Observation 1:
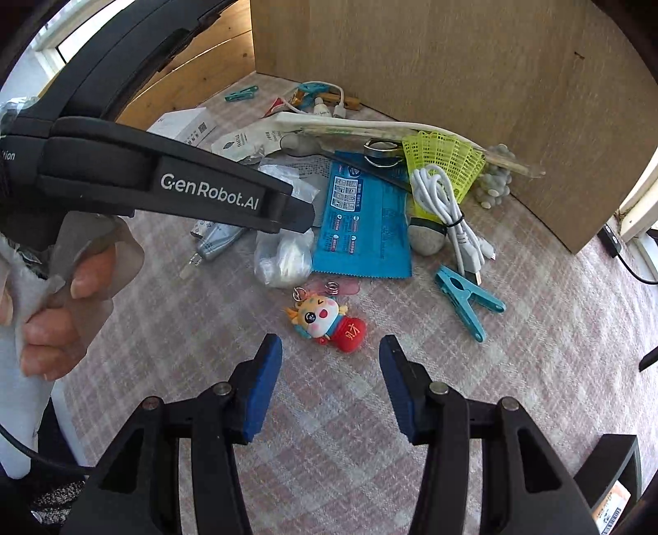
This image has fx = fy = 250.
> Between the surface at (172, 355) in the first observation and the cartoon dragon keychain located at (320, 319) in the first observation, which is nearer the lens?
cartoon dragon keychain located at (320, 319) in the first observation
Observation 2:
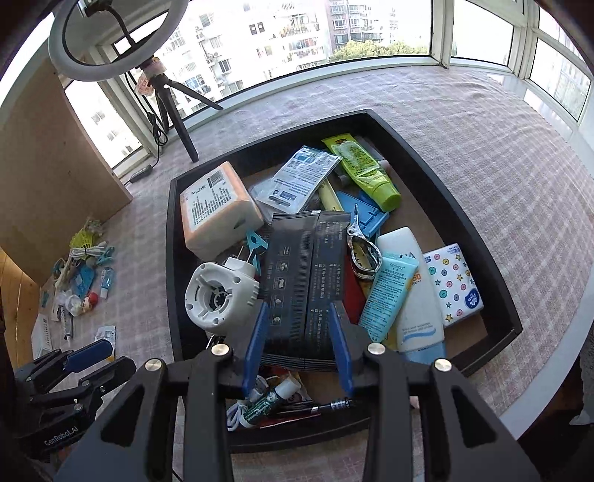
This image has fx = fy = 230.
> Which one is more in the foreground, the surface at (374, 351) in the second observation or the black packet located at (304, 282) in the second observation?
surface at (374, 351) in the second observation
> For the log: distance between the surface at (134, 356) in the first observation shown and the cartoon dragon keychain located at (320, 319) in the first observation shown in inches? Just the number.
7.2
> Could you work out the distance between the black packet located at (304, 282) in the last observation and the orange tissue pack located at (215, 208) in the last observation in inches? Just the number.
4.9
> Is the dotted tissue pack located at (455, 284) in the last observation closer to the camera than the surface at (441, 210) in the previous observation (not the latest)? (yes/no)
No
